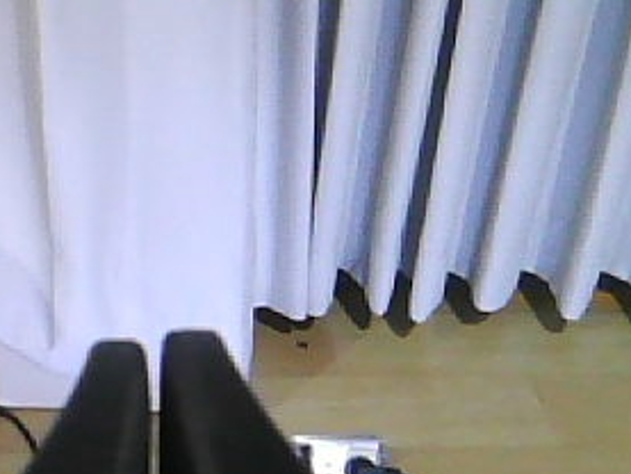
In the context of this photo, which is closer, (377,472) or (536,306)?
(377,472)

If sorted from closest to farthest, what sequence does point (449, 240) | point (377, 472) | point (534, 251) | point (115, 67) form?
1. point (115, 67)
2. point (377, 472)
3. point (449, 240)
4. point (534, 251)

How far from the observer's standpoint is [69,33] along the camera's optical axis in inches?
44.15

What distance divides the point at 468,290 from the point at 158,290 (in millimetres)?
557

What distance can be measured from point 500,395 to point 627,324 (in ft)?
0.845

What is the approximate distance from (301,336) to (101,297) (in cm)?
39.5

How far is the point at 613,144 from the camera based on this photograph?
4.847 ft

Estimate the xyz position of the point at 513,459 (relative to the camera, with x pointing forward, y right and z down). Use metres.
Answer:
(1.450, 0.233, 0.264)

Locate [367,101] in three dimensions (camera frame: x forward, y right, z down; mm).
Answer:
(1424, 66, -169)

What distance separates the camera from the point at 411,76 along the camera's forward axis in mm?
1383

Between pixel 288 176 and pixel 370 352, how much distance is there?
29.7 cm

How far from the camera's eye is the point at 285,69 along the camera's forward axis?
134.1cm

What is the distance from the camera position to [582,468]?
1.448 meters

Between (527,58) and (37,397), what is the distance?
0.729 metres

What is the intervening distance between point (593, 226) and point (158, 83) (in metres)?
0.644

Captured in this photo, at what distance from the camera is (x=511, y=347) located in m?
1.620

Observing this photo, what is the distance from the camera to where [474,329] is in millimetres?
1641

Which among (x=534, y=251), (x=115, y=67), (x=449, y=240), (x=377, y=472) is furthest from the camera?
(x=534, y=251)

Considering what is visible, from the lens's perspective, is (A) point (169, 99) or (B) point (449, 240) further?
(B) point (449, 240)

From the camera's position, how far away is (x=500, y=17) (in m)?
1.350

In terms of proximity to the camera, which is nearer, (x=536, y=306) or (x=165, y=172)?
(x=165, y=172)

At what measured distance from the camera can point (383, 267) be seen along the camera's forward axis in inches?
60.78

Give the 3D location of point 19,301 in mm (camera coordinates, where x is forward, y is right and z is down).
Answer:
(1240, -328, 75)
